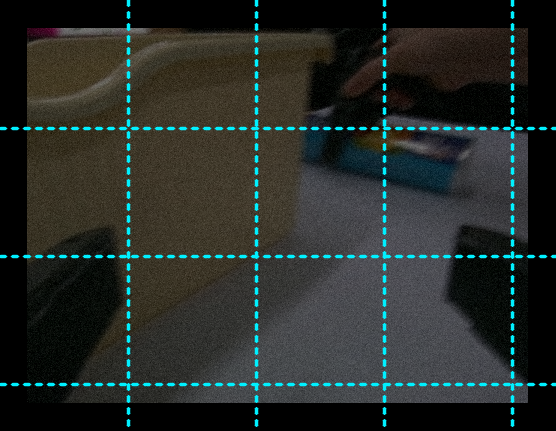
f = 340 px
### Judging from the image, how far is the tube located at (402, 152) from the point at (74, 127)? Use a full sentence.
The point at (74, 127) lies at a distance from the tube located at (402, 152) of about 330 millimeters.

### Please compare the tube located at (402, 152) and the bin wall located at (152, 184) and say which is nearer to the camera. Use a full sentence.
Comparing the tube located at (402, 152) and the bin wall located at (152, 184), the smaller distance from the camera belongs to the bin wall.

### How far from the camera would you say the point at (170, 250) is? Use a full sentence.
The point at (170, 250) sits 199 millimeters from the camera.

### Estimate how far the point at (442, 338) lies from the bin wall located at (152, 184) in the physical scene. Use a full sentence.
The estimated distance from the point at (442, 338) to the bin wall located at (152, 184) is 191 millimeters.

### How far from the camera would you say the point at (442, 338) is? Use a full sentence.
The range from the camera to the point at (442, 338) is 212 millimeters.

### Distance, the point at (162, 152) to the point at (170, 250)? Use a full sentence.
The vector from the point at (162, 152) to the point at (170, 250) has a length of 62 millimeters.

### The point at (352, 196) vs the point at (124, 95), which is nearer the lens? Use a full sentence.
Of the point at (352, 196) and the point at (124, 95), the shallower in depth is the point at (124, 95).

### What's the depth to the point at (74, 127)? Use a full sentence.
By my estimate, the point at (74, 127) is 132 millimeters from the camera.

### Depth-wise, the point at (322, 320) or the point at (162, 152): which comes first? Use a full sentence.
Between the point at (162, 152) and the point at (322, 320), the nearer to the camera turns out to be the point at (162, 152).

